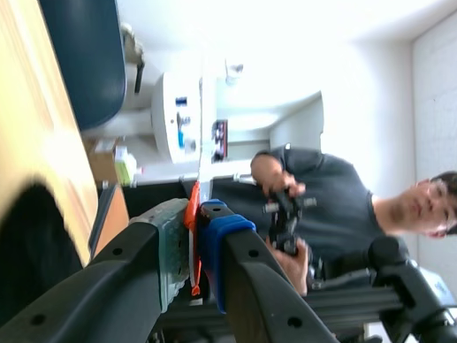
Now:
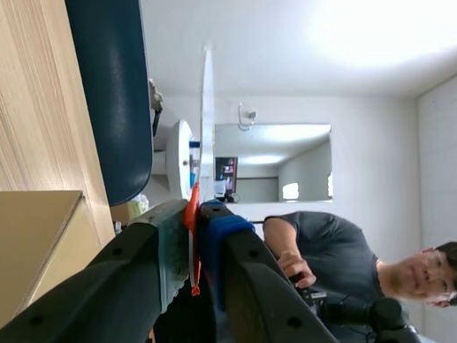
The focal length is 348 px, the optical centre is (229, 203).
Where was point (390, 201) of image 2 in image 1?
[385, 153]
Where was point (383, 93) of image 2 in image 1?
[376, 38]
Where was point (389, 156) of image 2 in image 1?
[383, 105]
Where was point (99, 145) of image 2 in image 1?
[58, 52]
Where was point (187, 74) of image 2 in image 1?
[169, 24]
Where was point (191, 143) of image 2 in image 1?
[177, 100]
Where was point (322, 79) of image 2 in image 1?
[312, 24]
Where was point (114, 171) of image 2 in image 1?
[80, 86]
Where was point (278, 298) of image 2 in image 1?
on the gripper
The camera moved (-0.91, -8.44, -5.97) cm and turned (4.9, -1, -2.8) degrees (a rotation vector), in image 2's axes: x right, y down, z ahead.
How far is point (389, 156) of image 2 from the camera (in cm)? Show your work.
Match in image 1: (383, 105)
Lens distortion: small
Without the rotation = (383, 105) rotated by (-4.9, 1, 2.8) degrees = (391, 143)
Parallax in y = 143 - 156 = -13 px
Pixels from centre = 143 - 203 = -60 px
Depth = (focal length * move down - pixels from centre * move ahead) / parallax = (348 * (-8.44) - (-60) * (-5.97)) / (-13) = (-2937.12 - 358.2) / (-13) = -3295.32 / (-13) = 253.5 cm
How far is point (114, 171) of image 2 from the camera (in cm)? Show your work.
Match in image 1: (80, 86)
Lens distortion: small
Without the rotation = (80, 86) rotated by (-4.9, 1, 2.8) degrees = (96, 112)
Parallax in y = 112 - 171 = -59 px
Pixels from centre = 112 - 203 = -91 px
Depth = (focal length * move down - pixels from centre * move ahead) / parallax = (348 * (-8.44) - (-91) * (-5.97)) / (-59) = (-2937.12 - 543.27) / (-59) = -3480.39 / (-59) = 59.0 cm
